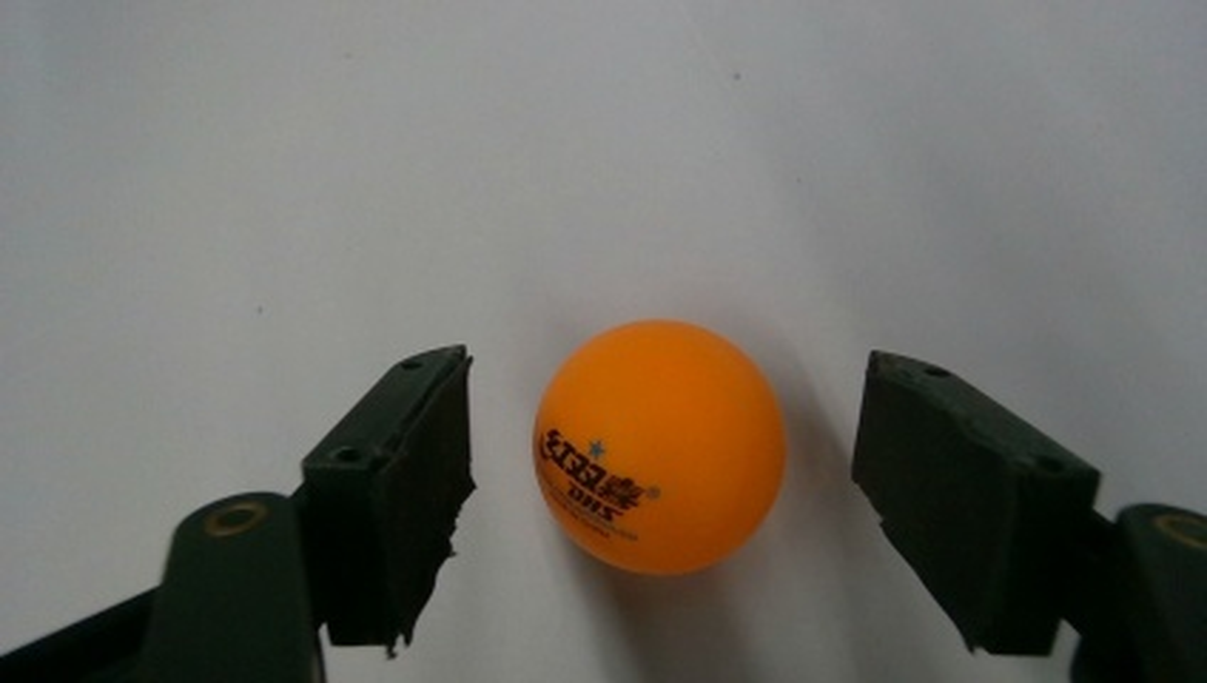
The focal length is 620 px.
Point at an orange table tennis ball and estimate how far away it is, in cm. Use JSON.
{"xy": [659, 442], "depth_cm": 8.3}
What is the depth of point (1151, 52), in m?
0.125
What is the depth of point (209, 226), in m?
0.161
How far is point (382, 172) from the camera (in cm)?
15.4
